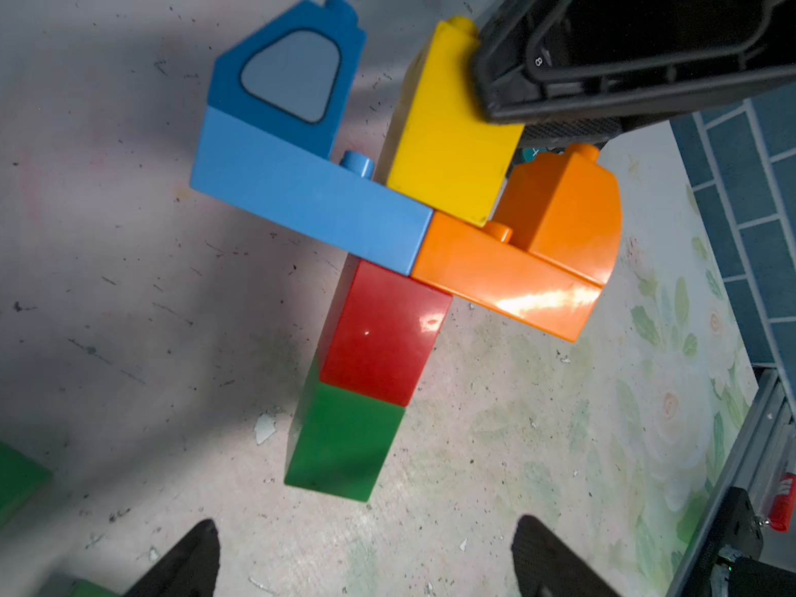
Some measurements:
Is the light blue brick at pixel (313,202) or the red brick at pixel (383,333) nearer my end effector?
red brick
Where is the orange brick at pixel (567,206) relative to my fingertips, in my own frame, in inches? No need to be exact. Number only. Positive means right and up and forward.
[2, 3, 2]
